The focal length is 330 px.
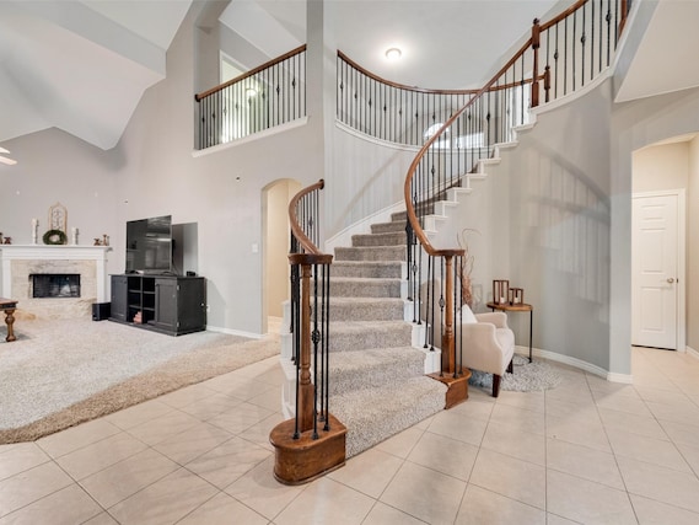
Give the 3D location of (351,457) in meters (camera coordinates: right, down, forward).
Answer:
(0.02, 1.16, 1.93)

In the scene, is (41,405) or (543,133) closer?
(41,405)

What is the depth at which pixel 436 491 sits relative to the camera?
5.38ft

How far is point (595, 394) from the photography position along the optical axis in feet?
8.97

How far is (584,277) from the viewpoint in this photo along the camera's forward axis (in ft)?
10.9

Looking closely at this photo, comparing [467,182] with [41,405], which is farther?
[467,182]

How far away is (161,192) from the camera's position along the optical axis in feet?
20.3

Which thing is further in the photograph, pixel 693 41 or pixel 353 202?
pixel 353 202

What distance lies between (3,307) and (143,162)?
3275 millimetres

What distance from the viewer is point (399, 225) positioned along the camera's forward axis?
14.9 ft

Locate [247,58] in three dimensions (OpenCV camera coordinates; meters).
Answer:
(-2.06, -4.17, 6.76)

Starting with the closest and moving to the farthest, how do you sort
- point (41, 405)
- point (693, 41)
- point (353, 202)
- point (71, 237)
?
point (693, 41)
point (41, 405)
point (353, 202)
point (71, 237)

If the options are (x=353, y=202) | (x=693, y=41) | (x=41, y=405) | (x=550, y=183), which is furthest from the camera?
(x=353, y=202)

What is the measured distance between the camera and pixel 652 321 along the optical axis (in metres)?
4.01

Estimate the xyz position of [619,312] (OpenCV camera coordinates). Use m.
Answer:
(2.59, 0.48, 2.99)

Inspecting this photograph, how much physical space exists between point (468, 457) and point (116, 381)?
3184mm

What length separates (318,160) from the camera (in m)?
4.19

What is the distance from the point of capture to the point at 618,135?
295 cm

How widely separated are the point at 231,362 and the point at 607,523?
3.40 meters

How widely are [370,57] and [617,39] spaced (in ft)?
14.6

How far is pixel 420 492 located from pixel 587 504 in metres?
0.79

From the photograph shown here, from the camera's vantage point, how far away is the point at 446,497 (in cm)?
160

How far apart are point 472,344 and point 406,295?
767 mm
